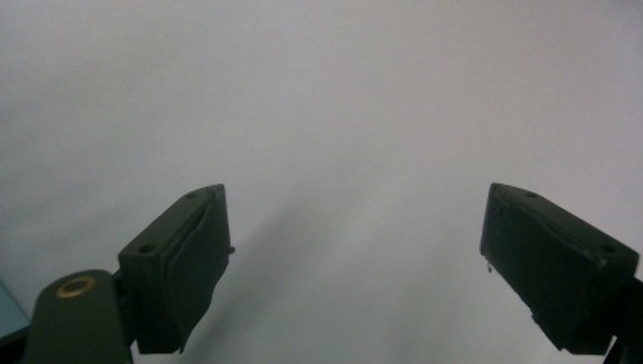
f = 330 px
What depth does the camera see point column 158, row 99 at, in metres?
0.15 metres.

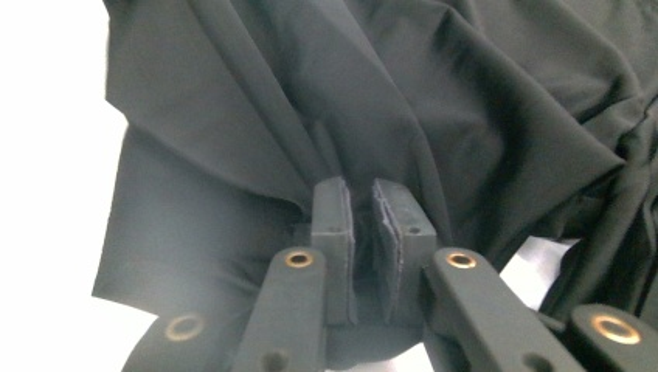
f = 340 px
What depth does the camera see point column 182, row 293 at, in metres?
0.09 metres.

